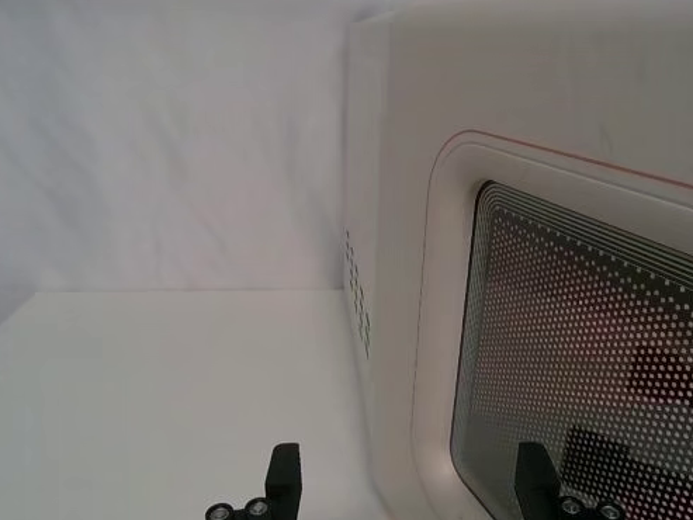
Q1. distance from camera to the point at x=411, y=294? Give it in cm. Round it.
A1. 24 cm.

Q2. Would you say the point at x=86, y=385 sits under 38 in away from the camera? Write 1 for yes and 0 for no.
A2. 1

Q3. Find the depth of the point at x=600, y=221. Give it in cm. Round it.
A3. 14 cm.

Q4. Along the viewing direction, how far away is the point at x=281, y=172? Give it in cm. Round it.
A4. 54 cm.

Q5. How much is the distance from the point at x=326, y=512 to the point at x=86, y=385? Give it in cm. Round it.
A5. 22 cm.

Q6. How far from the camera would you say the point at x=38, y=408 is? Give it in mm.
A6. 391 mm.

